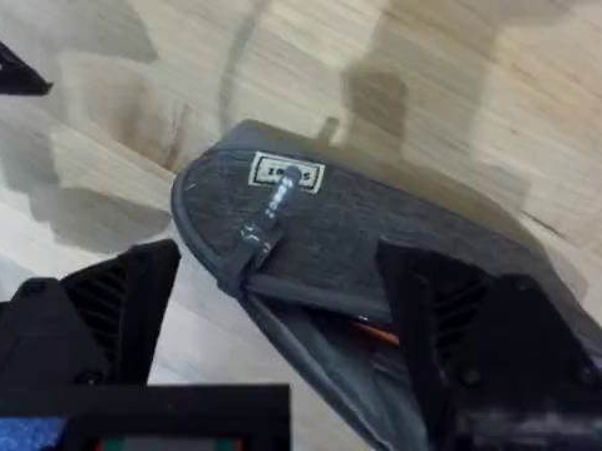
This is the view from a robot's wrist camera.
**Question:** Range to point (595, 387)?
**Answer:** 11 centimeters

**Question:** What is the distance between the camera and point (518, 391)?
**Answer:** 11 centimeters

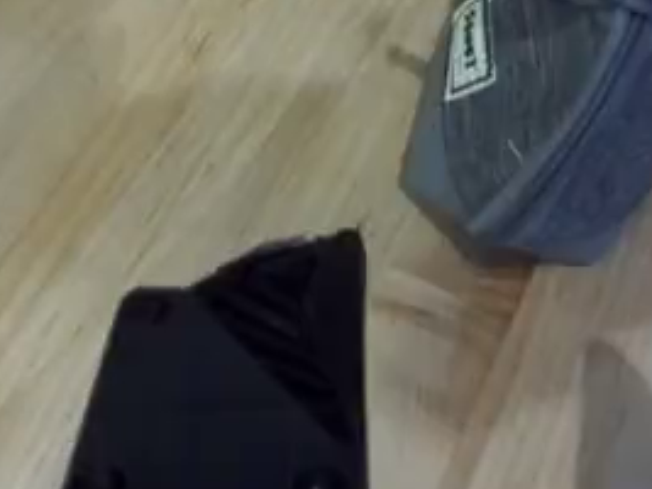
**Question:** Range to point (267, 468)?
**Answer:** 11 centimeters

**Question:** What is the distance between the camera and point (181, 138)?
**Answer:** 31 centimeters

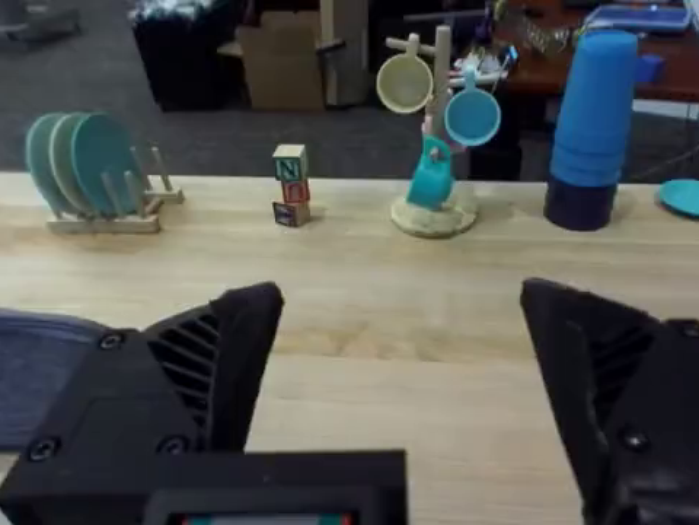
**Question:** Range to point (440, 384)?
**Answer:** 41 centimeters

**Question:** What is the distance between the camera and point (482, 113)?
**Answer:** 52 centimeters

